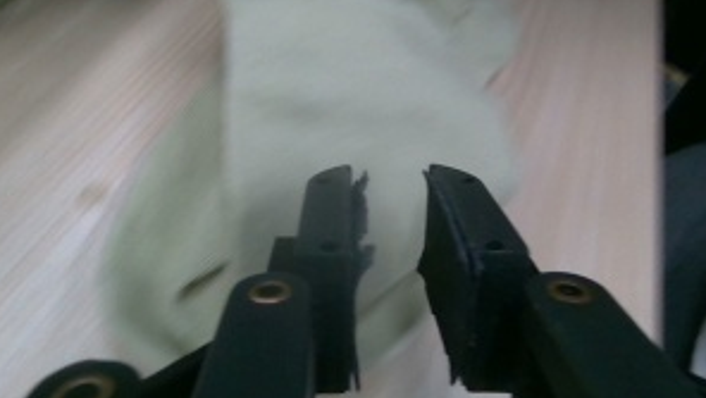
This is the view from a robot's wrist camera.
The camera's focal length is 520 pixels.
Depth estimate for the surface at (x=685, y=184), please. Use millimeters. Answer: Roughly 262mm from the viewpoint.
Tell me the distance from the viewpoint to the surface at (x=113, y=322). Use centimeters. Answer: Depth: 10.0cm.
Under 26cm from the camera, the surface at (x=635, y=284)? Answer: yes
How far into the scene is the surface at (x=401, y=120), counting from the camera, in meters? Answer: About 0.123m from the camera.
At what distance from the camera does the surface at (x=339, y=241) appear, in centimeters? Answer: That's 7.4cm.
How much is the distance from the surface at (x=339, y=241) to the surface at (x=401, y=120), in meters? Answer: Just about 0.056m.
